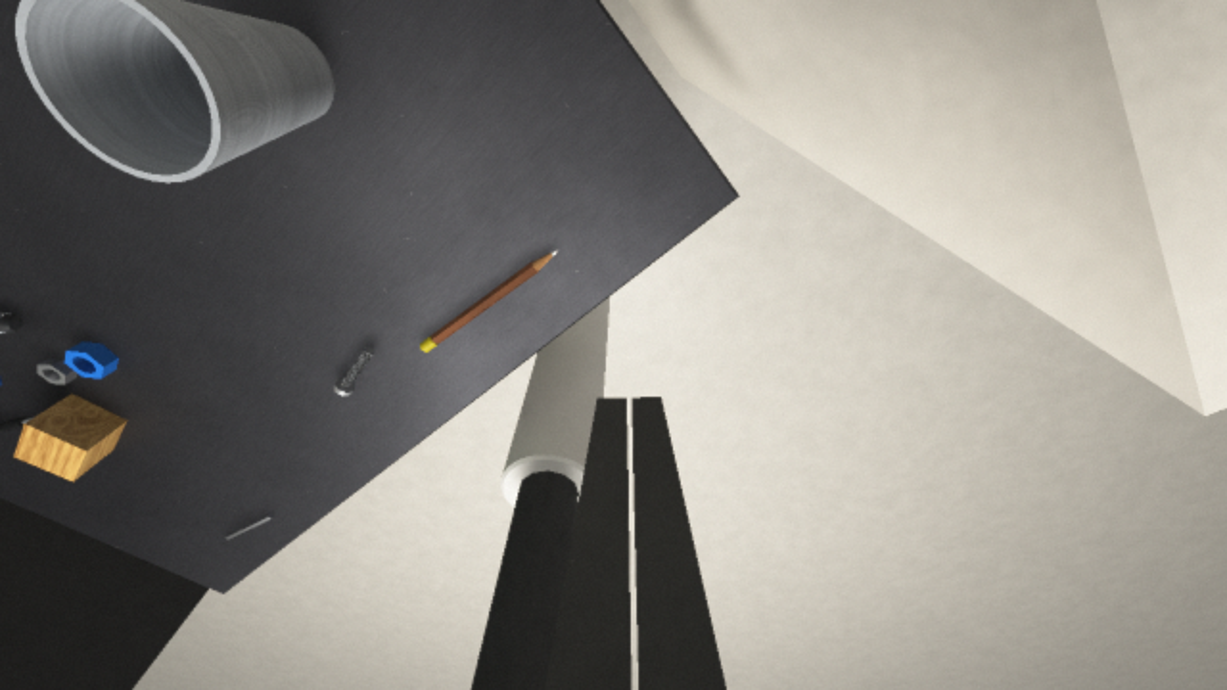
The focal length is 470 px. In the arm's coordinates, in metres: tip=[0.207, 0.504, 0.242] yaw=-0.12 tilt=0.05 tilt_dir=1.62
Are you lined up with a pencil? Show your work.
Pencil: pixel (486, 301)
Where the gripper would land: (627, 169)
Offset right in the image ≈ -0.104 m
Offset up in the image ≈ -0.086 m
Image right, in the arm's axes = (cos(yaw), sin(yaw)) = (cos(-0.12), sin(-0.12)) = (0.993, -0.120)
Image up, in the arm's axes = (-sin(yaw), cos(yaw)) = (0.120, 0.993)
Move = offset right * image right + offset up * image up = -0.104 * (0.993, -0.120) + (-0.086) * (0.120, 0.993) = (-0.114, -0.073) m
Goal = tip + move = (0.207, 0.504) + (-0.114, -0.073) = (0.093, 0.431) m
Distance to move = sqrt((-0.114)^2 + (-0.073)^2) = 0.135 m
Lined up (within 0.02 m)? 0.135 >= 0.02, so no
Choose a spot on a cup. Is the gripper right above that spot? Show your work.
Cup: pixel (154, 87)
Where the gripper would land: (627, 169)
Offset right in the image ≈ -0.220 m
Offset up in the image ≈ 0.058 m
Image right, in the arm's axes = (cos(yaw), sin(yaw)) = (cos(-0.12), sin(-0.12)) = (0.993, -0.120)
Image up, in the arm's axes = (-sin(yaw), cos(yaw)) = (0.120, 0.993)
Move = offset right * image right + offset up * image up = -0.220 * (0.993, -0.120) + 0.058 * (0.120, 0.993) = (-0.211, 0.084) m
Goal = tip + move = (0.207, 0.504) + (-0.211, 0.084) = (-0.004, 0.588) m
Distance to move = sqrt((-0.211)^2 + 0.084^2) = 0.227 m
Lined up (within 0.02 m)? 0.227 >= 0.02, so no
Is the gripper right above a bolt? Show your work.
Bolt: pixel (353, 374)
Where the gripper would land: (627, 169)
Offset right in the image ≈ -0.222 m
Offset up in the image ≈ -0.148 m
Image right, in the arm's axes = (cos(yaw), sin(yaw)) = (cos(-0.12), sin(-0.12)) = (0.993, -0.120)
Image up, in the arm's axes = (-sin(yaw), cos(yaw)) = (0.120, 0.993)
Move = offset right * image right + offset up * image up = -0.222 * (0.993, -0.120) + (-0.148) * (0.120, 0.993) = (-0.238, -0.120) m
Goal = tip + move = (0.207, 0.504) + (-0.238, -0.120) = (-0.031, 0.384) m
Distance to move = sqrt((-0.238)^2 + (-0.120)^2) = 0.267 m
Lined up (within 0.02 m)? 0.267 >= 0.02, so no
